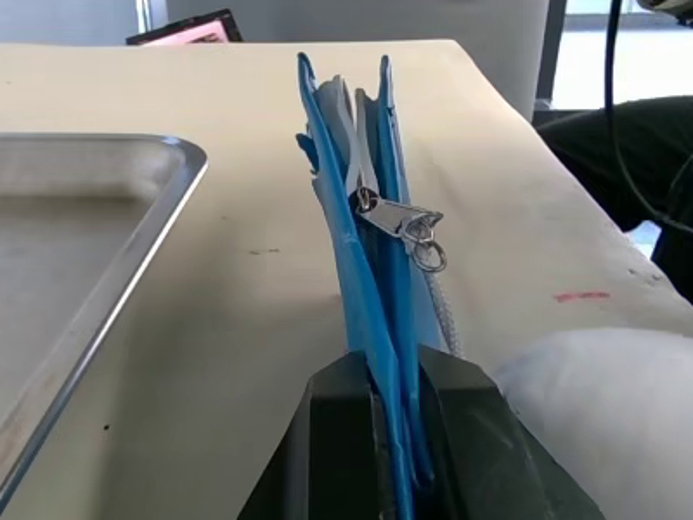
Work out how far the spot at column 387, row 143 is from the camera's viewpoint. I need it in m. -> Depth: 0.14 metres.
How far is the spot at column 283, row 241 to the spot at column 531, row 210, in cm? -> Straight line: 12 centimetres.
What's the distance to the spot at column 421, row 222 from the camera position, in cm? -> Roughly 11 centimetres.
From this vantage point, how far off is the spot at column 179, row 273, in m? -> Maybe 0.26 metres.
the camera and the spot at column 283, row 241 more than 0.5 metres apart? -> No
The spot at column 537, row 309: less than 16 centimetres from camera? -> No
